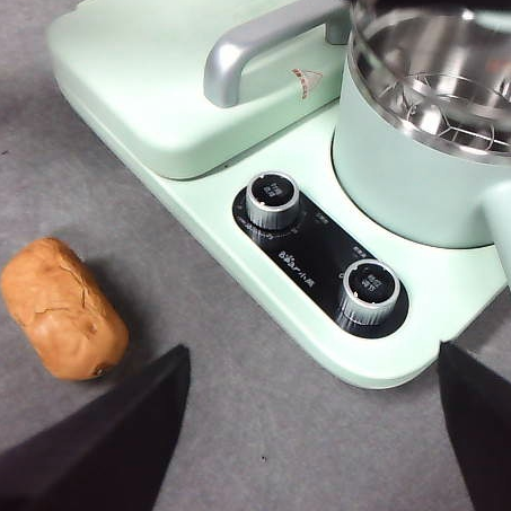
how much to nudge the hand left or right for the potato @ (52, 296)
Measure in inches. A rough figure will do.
6 inches to the left.
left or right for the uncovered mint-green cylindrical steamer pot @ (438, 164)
I'm going with right.
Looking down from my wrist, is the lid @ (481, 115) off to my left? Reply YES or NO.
NO
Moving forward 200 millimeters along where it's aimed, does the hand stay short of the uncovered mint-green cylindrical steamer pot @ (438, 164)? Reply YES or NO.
NO
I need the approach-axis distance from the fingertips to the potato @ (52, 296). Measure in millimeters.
The potato @ (52, 296): 156 millimeters.
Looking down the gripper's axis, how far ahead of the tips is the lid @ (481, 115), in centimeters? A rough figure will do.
It's 16 centimeters.
